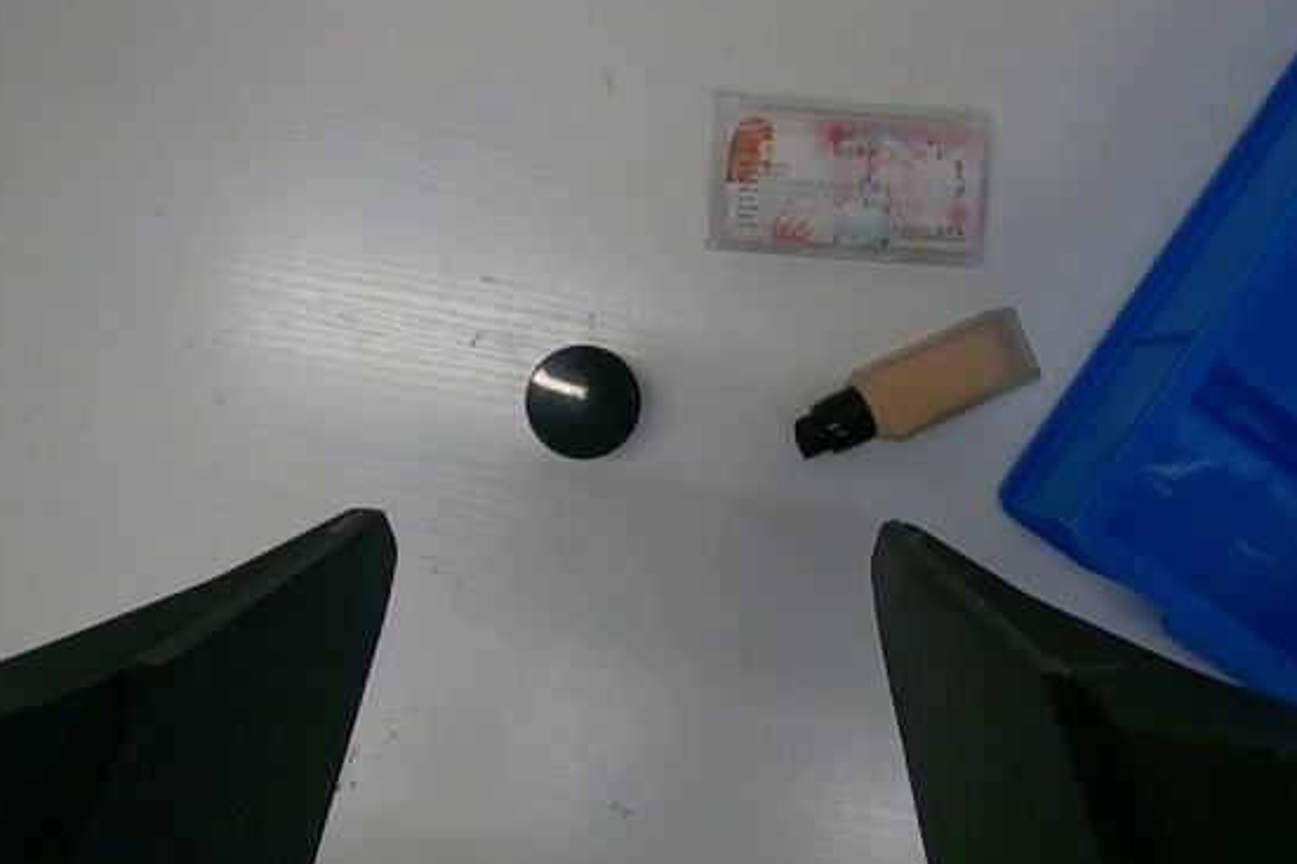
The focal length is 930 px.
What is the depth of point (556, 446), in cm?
36.2
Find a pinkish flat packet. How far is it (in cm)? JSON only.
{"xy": [853, 177], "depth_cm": 38.8}
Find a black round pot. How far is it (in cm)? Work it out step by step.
Pixel: (584, 401)
Edge pixels: (526, 402), (641, 402)
Apparent size = 641 − 526 = 115 px
Real size ≈ 4.5 cm
Depth = focal length × real size ÷ apparent size = 930 × 4.5 ÷ 115 = 36.4 cm
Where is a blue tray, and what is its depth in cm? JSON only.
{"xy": [1229, 448], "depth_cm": 39.7}
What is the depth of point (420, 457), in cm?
39.0
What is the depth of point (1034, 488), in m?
0.379
